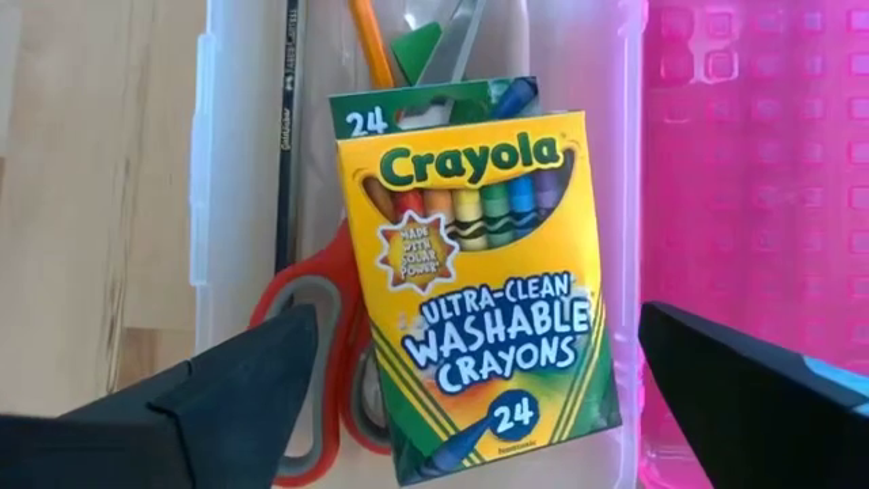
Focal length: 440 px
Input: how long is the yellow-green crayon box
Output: Roughly 93 mm.
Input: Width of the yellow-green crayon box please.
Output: Roughly 66 mm.
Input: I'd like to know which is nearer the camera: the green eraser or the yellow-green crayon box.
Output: The yellow-green crayon box.
